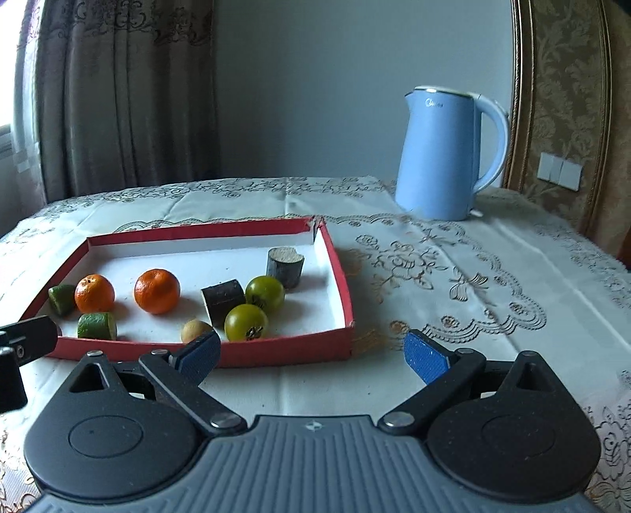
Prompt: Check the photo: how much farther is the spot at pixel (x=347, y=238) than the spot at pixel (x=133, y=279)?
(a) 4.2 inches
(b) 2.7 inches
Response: a

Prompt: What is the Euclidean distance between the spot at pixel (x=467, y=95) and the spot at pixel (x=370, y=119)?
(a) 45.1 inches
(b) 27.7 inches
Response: b

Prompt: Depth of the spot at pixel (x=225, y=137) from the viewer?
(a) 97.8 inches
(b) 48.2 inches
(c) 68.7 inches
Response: b

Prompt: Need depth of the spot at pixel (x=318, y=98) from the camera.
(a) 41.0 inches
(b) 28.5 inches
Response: a

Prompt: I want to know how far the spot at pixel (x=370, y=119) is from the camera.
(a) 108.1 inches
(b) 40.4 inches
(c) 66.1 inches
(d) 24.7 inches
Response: b

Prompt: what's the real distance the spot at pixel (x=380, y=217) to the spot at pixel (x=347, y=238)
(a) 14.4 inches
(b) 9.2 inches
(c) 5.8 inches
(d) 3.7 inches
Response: d

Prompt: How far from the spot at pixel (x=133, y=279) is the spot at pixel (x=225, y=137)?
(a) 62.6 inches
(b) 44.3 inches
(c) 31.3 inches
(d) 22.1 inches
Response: b

